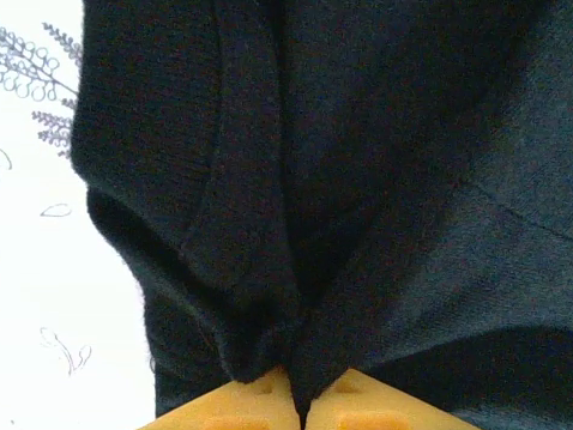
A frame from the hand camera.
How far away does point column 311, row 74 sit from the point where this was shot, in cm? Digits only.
8.5
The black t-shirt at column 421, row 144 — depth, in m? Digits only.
0.090
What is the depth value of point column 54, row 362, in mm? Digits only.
99
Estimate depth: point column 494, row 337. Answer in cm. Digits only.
10.4
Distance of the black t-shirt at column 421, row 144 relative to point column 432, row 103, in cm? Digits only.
0.8
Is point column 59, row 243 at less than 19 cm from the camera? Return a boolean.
True
